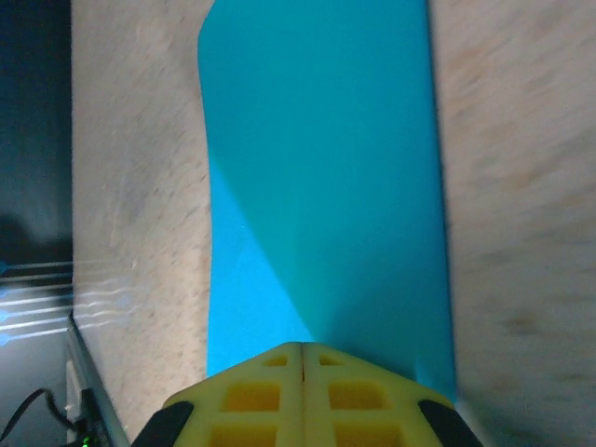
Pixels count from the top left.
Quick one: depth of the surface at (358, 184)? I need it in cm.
About 8.6 cm from the camera.
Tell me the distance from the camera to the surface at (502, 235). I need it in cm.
Its depth is about 6.3 cm.
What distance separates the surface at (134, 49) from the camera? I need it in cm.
That's 24.8 cm.
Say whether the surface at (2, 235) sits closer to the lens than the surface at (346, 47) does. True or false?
False
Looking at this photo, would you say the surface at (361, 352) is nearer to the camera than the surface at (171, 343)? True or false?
True
